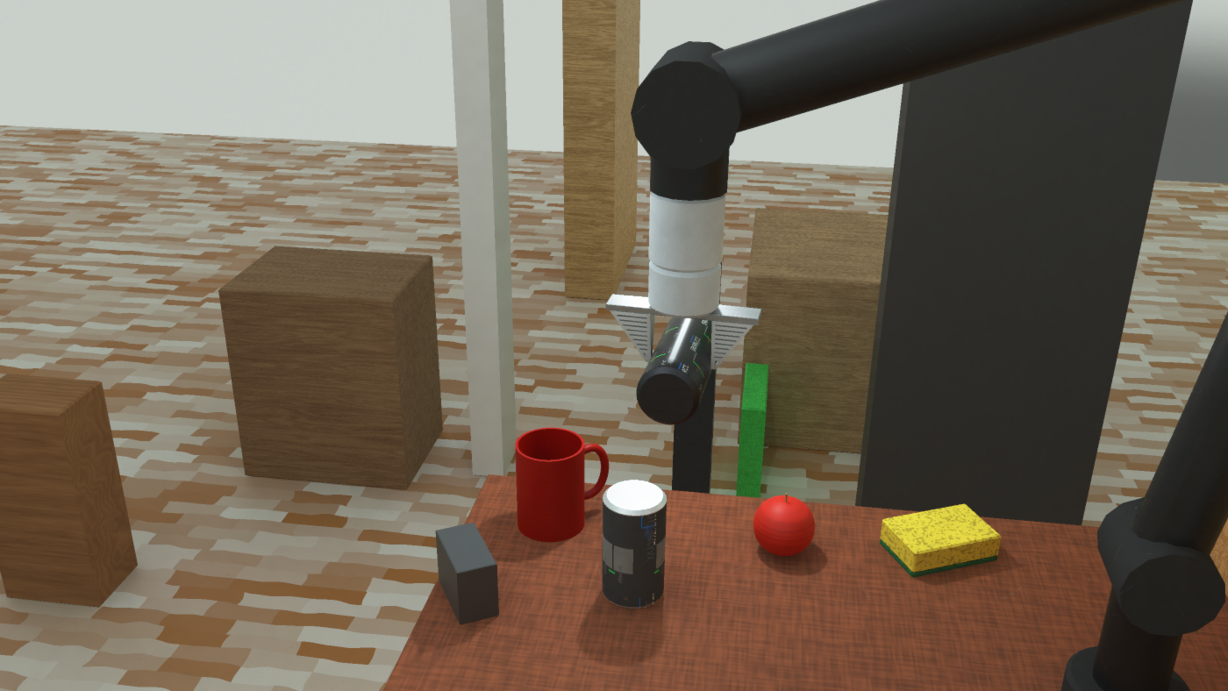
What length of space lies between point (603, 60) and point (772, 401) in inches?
48.67

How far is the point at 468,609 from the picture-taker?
1.155 meters

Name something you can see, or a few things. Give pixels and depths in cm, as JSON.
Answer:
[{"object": "block", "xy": [467, 573], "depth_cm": 113.7}, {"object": "sponge", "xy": [939, 540], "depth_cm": 124.8}]

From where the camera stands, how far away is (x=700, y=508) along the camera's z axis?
53.76 inches

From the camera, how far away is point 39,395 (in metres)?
2.093

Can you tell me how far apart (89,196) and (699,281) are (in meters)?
4.408

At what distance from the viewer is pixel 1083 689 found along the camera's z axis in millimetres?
1029

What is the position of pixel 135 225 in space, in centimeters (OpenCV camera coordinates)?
(-183.9, -46.0, 434.1)

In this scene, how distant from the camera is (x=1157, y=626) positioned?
961 mm

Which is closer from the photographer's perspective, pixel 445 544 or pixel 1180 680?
pixel 1180 680

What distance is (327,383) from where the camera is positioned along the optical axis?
252.0 centimetres

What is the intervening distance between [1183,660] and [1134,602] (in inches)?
8.92

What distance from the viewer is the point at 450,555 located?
1.159 metres

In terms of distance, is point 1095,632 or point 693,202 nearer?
point 693,202

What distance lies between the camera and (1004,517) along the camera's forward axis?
2253mm

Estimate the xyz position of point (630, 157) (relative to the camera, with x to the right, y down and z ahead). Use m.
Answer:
(0.055, -0.643, 3.857)

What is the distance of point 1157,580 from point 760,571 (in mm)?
426

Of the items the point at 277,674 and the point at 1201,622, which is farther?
the point at 277,674
